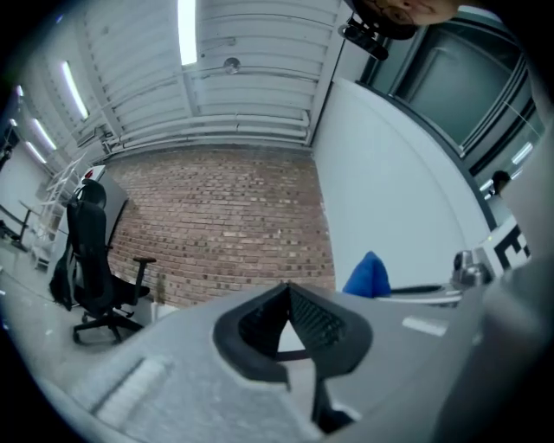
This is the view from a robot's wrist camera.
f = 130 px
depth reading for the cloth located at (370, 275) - 13.8 centimetres
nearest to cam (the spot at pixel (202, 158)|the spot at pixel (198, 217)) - The spot at pixel (198, 217)
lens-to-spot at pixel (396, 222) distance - 54.1 centimetres
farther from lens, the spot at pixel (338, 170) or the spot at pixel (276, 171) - The spot at pixel (276, 171)
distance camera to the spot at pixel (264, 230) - 119.0 centimetres
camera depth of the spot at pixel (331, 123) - 120.6 centimetres
